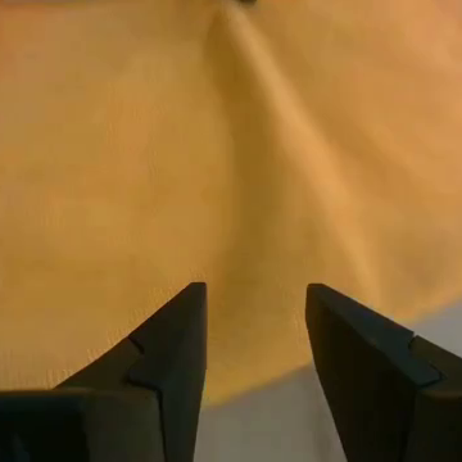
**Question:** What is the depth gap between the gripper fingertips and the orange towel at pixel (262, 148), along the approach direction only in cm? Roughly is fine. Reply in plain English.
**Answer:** Approx. 9 cm.

